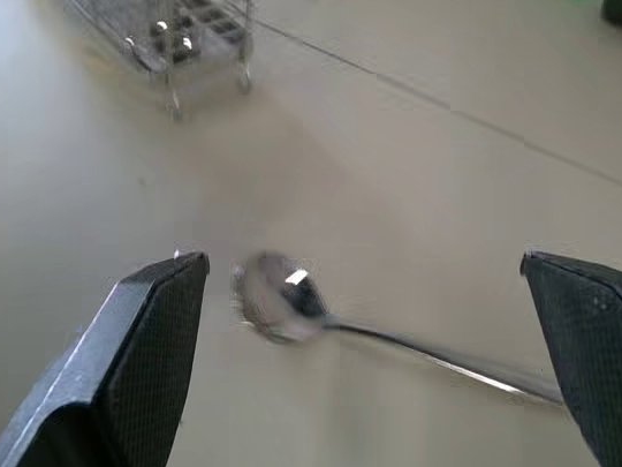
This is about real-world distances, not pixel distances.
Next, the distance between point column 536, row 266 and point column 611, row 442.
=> The distance is about 3.7 cm.
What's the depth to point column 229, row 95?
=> Estimated at 29.5 cm.
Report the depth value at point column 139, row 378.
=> It's roughly 6.4 cm from the lens.
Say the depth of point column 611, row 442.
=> About 7.4 cm.
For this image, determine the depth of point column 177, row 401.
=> Estimated at 7.9 cm.
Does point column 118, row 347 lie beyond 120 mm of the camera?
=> No
